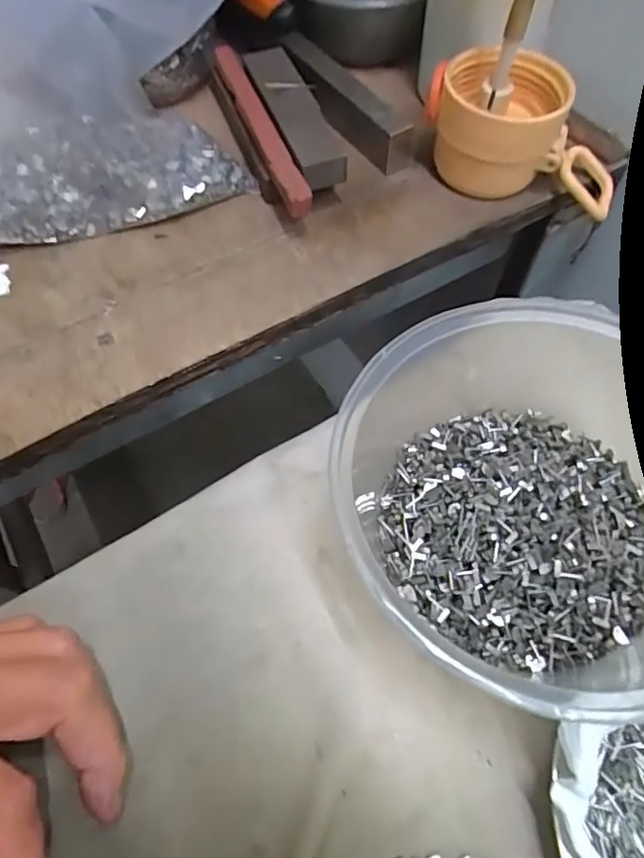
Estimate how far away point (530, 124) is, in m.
0.266
